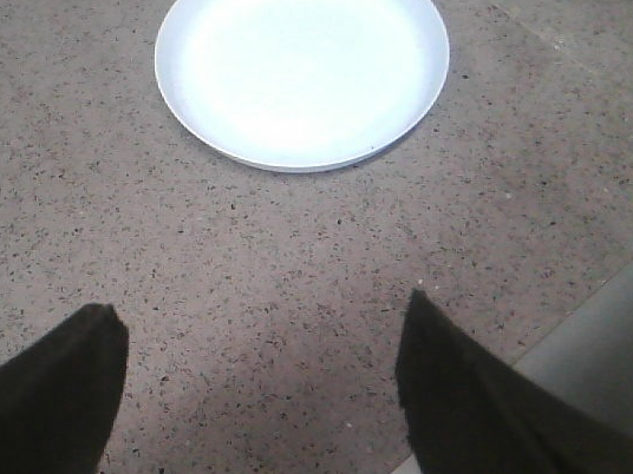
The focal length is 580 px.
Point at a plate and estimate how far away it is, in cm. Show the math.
Pixel: (299, 65)
Endpoints: (155, 65), (448, 65)
Apparent span = 448 - 155 = 293 px
Actual span: about 18.0 cm
Depth = focal length * actual span / apparent span = 580 * 18.0 / 293 = 35.6 cm
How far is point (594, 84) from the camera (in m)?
0.361
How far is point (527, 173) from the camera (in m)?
0.333
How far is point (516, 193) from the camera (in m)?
0.328
